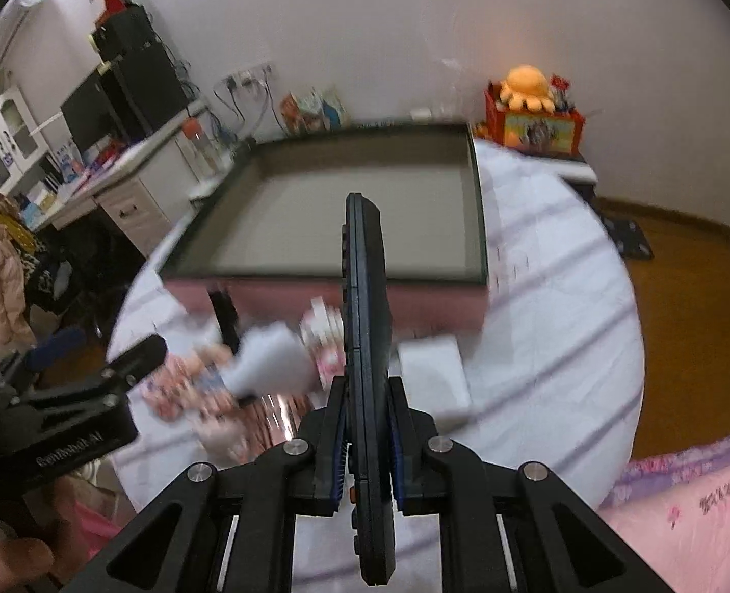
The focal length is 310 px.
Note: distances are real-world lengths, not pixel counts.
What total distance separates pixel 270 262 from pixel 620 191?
5.332 feet

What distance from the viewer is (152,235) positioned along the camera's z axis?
102.0cm

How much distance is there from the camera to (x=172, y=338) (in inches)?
10.55

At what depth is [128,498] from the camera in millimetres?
183

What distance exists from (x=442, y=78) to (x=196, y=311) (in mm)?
1040

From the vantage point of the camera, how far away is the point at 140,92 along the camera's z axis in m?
0.744

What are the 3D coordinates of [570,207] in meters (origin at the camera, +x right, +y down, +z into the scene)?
(0.216, -0.096, 0.270)

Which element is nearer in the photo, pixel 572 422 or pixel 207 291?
pixel 572 422

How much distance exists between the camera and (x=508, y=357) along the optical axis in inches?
7.82

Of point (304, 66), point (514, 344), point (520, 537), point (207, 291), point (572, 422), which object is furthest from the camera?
point (304, 66)

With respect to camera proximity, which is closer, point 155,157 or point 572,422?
point 572,422

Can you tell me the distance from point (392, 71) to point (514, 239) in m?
1.019

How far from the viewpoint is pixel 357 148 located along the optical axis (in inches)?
14.04

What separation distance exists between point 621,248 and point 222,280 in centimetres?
149.5

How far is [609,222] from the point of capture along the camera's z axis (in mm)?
1132

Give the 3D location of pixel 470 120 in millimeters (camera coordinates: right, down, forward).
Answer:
(399, -673, 1012)

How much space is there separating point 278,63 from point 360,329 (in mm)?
1283

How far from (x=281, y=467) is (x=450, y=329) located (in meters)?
0.172

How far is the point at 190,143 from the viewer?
3.110 ft

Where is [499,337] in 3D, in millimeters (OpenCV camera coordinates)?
(96, 28, 209)

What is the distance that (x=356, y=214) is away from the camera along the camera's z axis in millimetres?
119

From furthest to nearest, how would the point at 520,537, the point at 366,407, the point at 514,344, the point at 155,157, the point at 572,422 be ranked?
1. the point at 155,157
2. the point at 514,344
3. the point at 572,422
4. the point at 366,407
5. the point at 520,537
